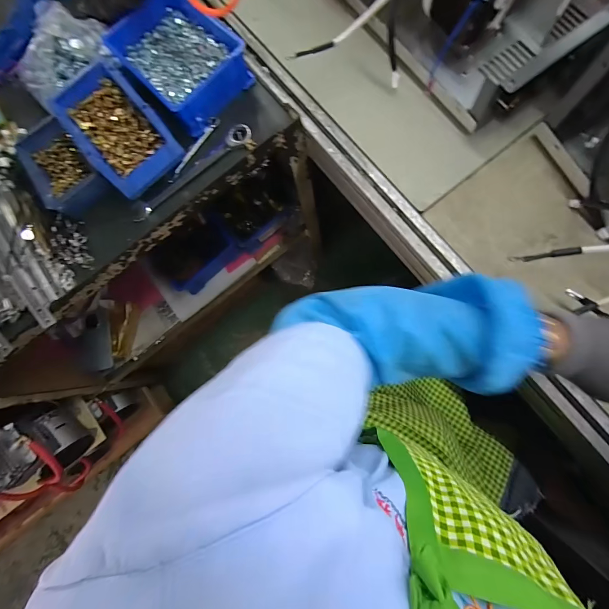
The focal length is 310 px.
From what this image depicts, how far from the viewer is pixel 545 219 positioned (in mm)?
440

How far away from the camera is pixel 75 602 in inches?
3.98

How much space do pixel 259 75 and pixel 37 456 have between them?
3.000ft

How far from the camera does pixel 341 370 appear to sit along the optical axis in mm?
238

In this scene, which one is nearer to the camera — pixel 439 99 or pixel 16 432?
pixel 439 99

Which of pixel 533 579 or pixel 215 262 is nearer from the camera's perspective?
pixel 533 579

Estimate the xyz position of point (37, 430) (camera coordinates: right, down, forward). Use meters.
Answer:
(-0.634, 0.301, 0.748)

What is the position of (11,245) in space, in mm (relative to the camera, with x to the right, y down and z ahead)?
(-471, -95, 506)

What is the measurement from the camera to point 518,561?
18.1 cm

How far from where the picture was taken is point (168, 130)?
1.540 feet

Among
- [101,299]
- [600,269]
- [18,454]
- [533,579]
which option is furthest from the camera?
[101,299]

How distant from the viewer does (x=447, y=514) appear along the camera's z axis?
20.2 cm

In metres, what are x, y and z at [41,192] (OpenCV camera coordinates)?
(-0.405, -0.172, 0.485)

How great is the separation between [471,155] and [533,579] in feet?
1.618

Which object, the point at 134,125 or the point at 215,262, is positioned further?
the point at 215,262

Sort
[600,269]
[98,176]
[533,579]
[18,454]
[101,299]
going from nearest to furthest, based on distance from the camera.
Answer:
[533,579] → [600,269] → [98,176] → [18,454] → [101,299]

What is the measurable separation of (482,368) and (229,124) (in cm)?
50.7

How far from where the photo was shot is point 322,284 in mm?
1199

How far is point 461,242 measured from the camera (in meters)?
0.448

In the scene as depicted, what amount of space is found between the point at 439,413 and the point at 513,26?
63.8cm

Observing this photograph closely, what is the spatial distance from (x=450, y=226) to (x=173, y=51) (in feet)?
1.747

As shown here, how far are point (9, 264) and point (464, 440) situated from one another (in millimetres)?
809

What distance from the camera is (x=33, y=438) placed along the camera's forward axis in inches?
27.42
